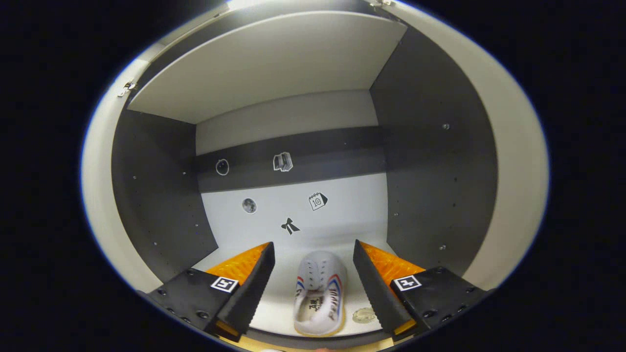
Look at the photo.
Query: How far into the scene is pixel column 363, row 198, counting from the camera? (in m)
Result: Estimated at 0.327 m.
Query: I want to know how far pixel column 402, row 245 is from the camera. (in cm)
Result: Depth: 24.6 cm.
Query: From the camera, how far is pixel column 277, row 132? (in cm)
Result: 32.2 cm or so.
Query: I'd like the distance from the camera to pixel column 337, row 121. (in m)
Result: Pixel column 337, row 121 sits about 0.314 m away.
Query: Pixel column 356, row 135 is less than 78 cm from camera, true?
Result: Yes.
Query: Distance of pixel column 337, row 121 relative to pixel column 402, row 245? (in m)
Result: I get 0.323 m.
